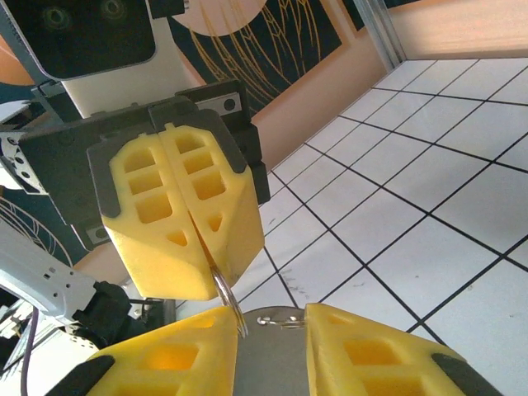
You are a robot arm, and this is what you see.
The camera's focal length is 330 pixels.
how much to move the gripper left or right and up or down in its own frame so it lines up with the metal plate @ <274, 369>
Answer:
right 9 mm; down 262 mm
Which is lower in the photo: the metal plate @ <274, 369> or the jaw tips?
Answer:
the metal plate @ <274, 369>
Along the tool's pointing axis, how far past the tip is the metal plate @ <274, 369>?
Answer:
177 mm
